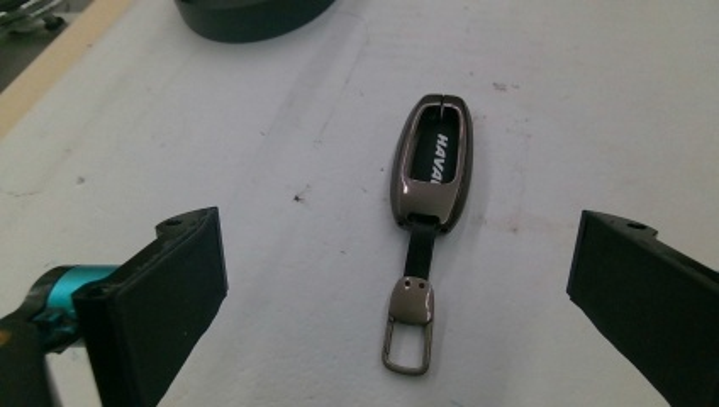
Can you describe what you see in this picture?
A dark metallic key fob with a short strap and metal loop lies on a white surface between two black gripper fingers, with part of a dark round object at the top.
Which is farther out, the car key fob seen at [433, 167] or pixel [387, 129]?
pixel [387, 129]
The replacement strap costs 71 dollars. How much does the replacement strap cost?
The replacement strap costs 71 dollars.
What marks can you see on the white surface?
The white surface has small dark specks, faint reddish smudges and light scuffs.
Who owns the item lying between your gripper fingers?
I can't tell from the photo.
